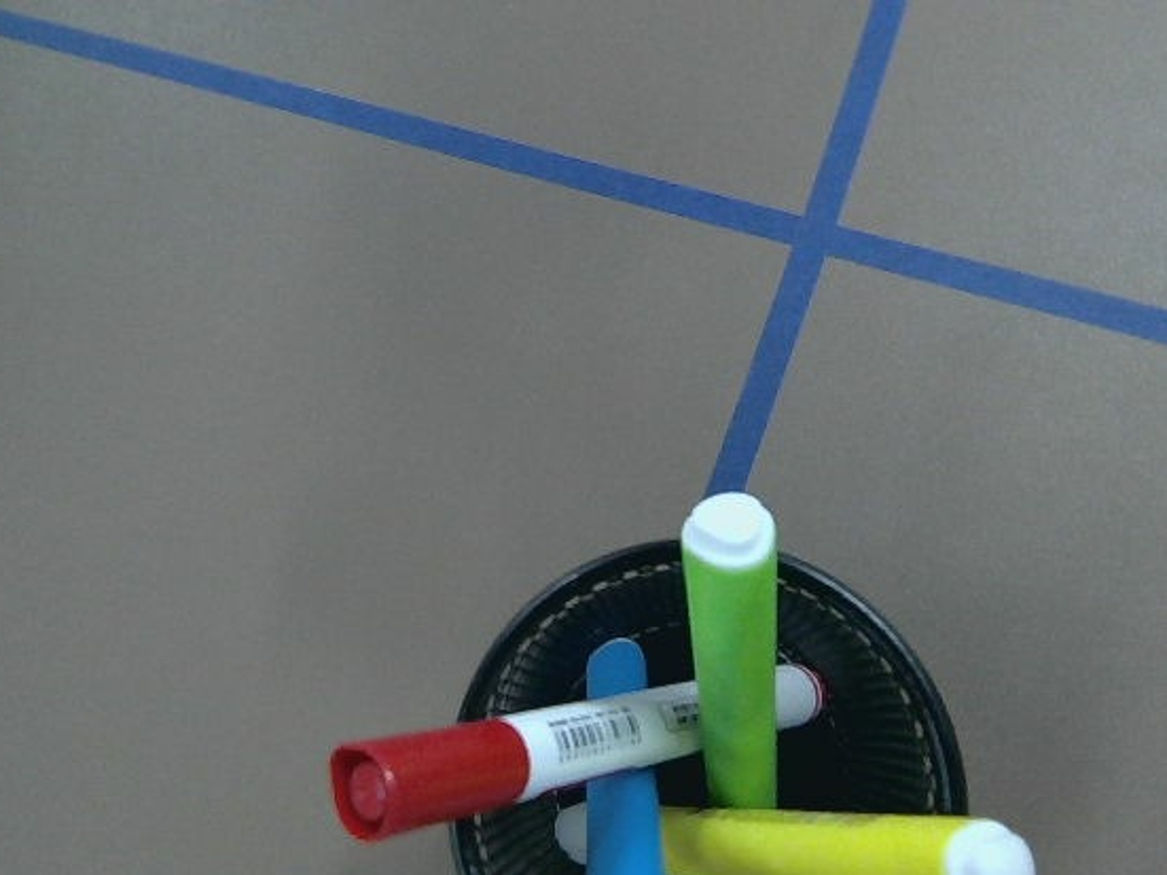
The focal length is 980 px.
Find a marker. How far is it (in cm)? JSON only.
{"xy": [422, 778], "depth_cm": 15.2}
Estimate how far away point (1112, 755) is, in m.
0.25
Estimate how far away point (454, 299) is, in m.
0.30
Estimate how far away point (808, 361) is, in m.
0.28
